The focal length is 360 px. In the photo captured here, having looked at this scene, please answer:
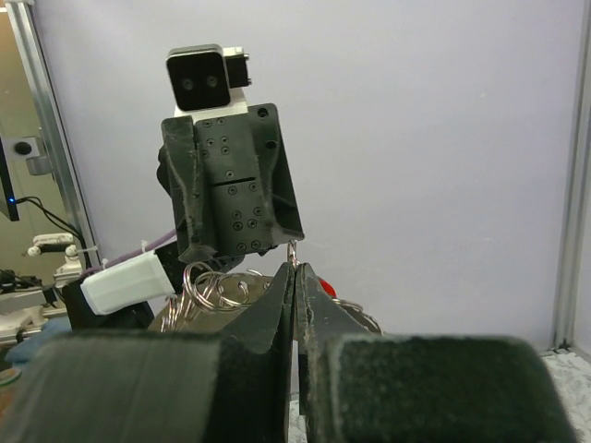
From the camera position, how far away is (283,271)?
0.432 ft

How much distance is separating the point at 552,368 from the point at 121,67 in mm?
1055

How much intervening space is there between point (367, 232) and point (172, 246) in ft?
1.58

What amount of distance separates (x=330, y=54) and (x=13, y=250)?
7.456ft

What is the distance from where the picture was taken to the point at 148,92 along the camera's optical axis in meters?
0.65

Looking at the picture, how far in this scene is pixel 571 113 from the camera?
2.434 ft

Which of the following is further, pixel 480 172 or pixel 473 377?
pixel 480 172

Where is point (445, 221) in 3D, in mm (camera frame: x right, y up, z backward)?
(316, 8, -776)

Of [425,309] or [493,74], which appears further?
[425,309]

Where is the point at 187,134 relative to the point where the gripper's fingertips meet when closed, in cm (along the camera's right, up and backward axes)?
(-7.3, 7.9, -9.0)

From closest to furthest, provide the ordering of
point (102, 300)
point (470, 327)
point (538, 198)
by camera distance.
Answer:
point (102, 300) < point (538, 198) < point (470, 327)

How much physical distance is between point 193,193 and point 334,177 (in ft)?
1.80

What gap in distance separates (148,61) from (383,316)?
2.302 feet

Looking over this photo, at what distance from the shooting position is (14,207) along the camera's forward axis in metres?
0.51

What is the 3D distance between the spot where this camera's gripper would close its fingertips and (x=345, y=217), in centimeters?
61.0

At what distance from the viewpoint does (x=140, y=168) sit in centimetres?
68.4

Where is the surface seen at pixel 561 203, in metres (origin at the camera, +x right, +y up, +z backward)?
(0.584, 0.049, -0.793)

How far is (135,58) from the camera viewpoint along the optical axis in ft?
2.08

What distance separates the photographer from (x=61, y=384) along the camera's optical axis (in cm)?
3.2

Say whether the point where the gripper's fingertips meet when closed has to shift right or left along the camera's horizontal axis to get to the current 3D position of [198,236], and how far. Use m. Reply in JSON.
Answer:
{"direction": "left", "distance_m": 0.048}

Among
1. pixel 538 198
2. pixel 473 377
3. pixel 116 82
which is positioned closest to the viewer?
pixel 473 377

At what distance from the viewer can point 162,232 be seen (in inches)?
28.31

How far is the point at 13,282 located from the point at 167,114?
0.85 m

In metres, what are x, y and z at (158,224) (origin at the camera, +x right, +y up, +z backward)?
(-0.278, 0.002, -0.715)

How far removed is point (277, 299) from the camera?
10.2 centimetres

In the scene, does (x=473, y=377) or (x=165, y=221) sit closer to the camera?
(x=473, y=377)

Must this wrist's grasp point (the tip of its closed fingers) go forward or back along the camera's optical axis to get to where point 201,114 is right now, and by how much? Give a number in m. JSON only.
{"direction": "forward", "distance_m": 0.120}
